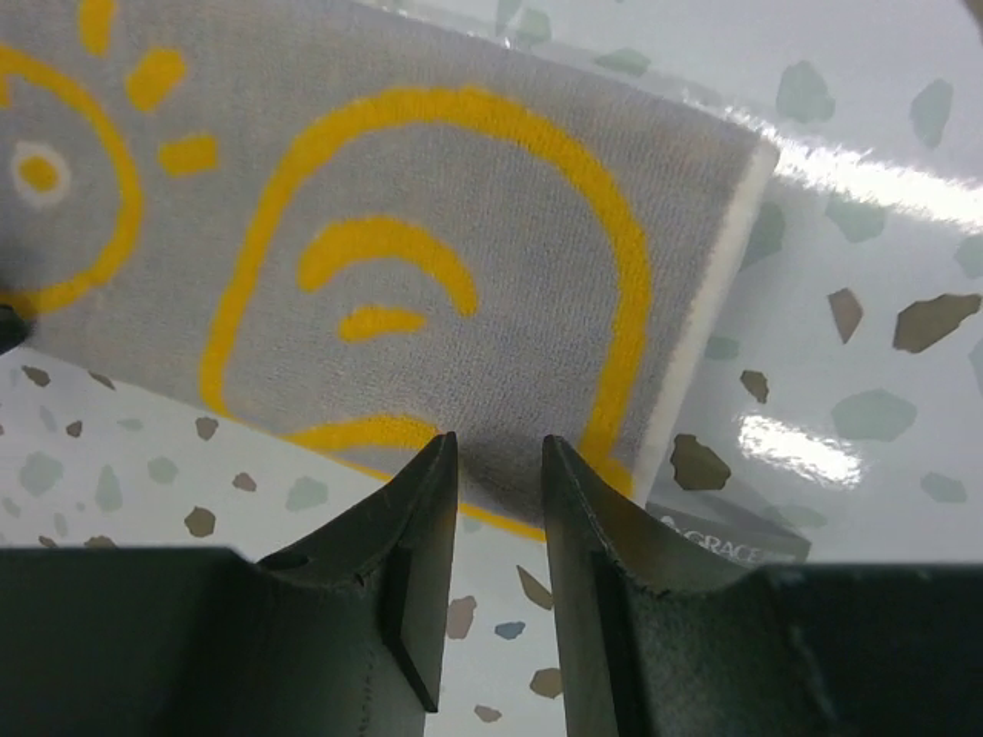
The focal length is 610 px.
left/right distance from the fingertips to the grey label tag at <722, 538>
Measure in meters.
About 0.066 meters to the right, I think.

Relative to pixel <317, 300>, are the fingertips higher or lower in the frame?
The fingertips are lower in the frame.

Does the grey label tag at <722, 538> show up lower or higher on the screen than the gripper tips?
The grey label tag at <722, 538> is lower in the 2D image.

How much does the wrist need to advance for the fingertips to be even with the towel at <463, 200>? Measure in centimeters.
Roughly 4.7 centimeters.

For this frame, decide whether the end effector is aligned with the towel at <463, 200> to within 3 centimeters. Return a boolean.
False

